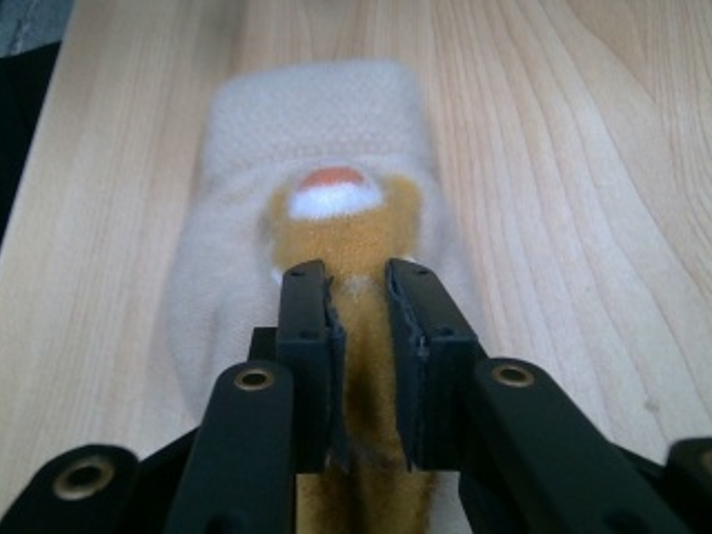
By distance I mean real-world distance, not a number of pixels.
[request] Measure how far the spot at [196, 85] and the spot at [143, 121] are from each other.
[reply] approximately 3 cm
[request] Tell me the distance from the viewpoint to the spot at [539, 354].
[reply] approximately 16 cm
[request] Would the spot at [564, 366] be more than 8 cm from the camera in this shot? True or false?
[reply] true
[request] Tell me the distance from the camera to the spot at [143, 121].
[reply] approximately 20 cm
